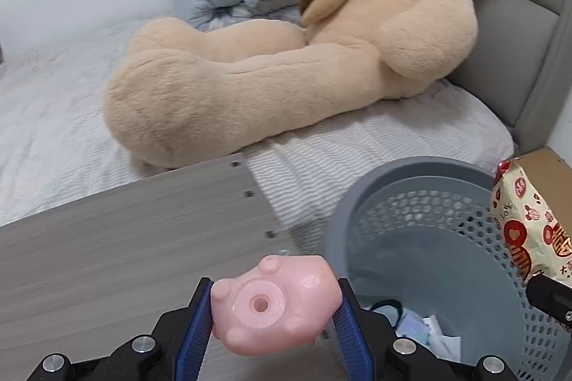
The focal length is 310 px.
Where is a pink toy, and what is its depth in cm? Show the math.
Pixel: (278, 306)
Endpoints: (213, 318), (339, 287)
Apparent size = √((339 − 213)² + (318 − 287)²) = 130 px
Physical size ≈ 4.4 cm
Depth = focal length × physical size ÷ apparent size = 310 × 4.4 ÷ 130 = 10.5 cm
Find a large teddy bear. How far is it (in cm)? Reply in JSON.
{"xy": [187, 97], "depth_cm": 35.3}
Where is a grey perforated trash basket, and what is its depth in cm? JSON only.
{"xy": [413, 235], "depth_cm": 34.8}
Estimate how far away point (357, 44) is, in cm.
57.6
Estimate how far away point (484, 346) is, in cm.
30.1
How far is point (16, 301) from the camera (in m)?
0.194
